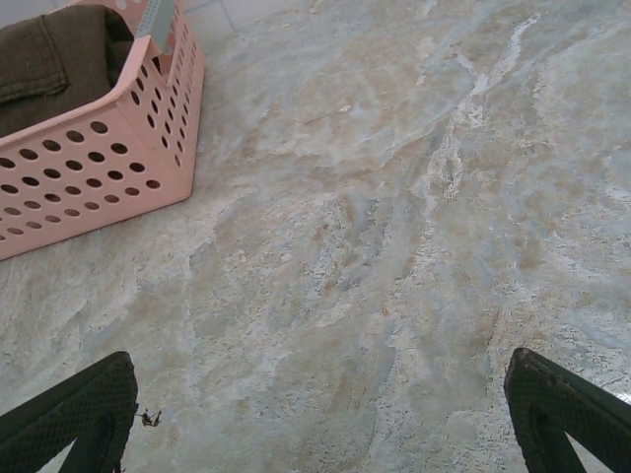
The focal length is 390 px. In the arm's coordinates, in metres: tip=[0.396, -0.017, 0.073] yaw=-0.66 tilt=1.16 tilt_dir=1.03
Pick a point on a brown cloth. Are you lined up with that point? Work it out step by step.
Brown cloth: pixel (64, 56)
Spot straight below the gripper: (368, 431)
Gap right in the picture ≈ -0.155 m
Gap up in the picture ≈ 0.203 m
Picture right, in the arm's axes = (cos(yaw), sin(yaw)) = (cos(-0.66), sin(-0.66)) = (0.790, -0.613)
Picture up, in the arm's axes = (-sin(yaw), cos(yaw)) = (0.613, 0.790)
Move = gap right × picture right + gap up × picture up = -0.155 × (0.790, -0.613) + 0.203 × (0.613, 0.790) = (0.002, 0.255) m
New position = tip + move = (0.396, -0.017) + (0.002, 0.255) = (0.398, 0.238) m
Distance to move = √(0.002² + 0.255²) = 0.255 m
Lined up (within 0.02 m)? 0.255 ≥ 0.02, so no
